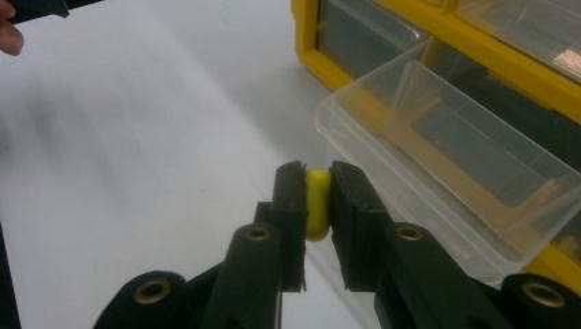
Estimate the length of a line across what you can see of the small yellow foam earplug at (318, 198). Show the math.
Real size ≈ 2.1 cm
Opposite edges: (318, 170), (318, 240)
Size in the image = 240 - 170 = 70 px
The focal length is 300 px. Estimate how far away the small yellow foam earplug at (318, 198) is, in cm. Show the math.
Distance = focal length · real size / size in the image = 300 · 2.1 / 70 = 9.0 cm
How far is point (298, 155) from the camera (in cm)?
27.0
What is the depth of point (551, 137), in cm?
17.0
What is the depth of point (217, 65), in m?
0.34
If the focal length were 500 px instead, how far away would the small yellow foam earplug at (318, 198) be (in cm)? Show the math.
Distance = focal length · real size / size in the image = 500 · 2.1 / 70 = 15.0 cm
